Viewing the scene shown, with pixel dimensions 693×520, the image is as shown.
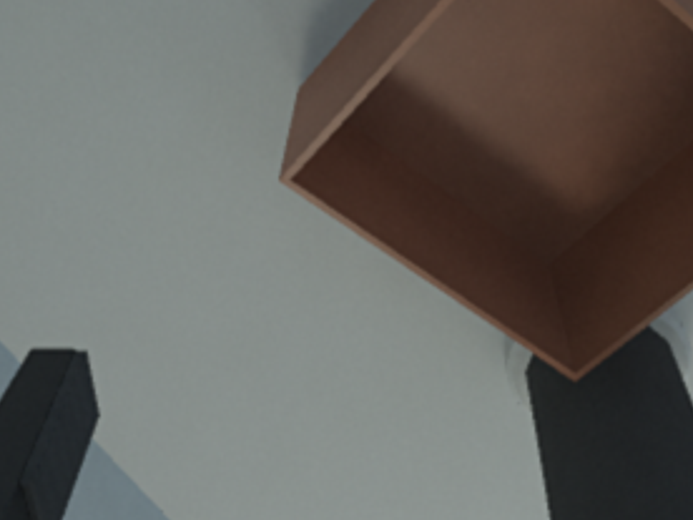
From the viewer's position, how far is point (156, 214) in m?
0.427

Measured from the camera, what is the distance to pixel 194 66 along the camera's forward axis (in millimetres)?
379

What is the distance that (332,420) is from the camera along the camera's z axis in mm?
505

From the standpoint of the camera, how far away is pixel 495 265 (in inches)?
15.42
